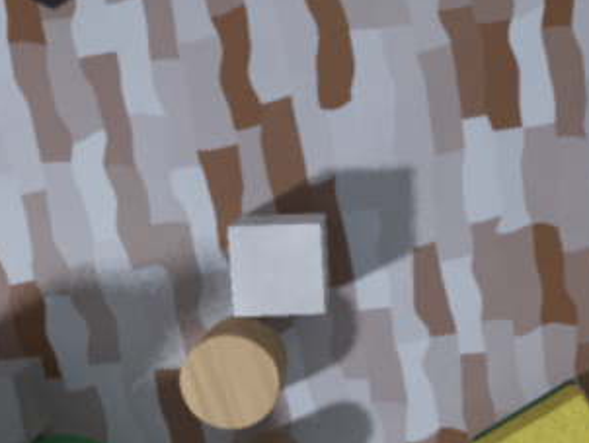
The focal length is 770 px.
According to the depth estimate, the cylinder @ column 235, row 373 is 15 inches from the camera.
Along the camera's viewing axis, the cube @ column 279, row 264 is 15 inches out.
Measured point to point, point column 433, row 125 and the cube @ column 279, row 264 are 4 inches apart.
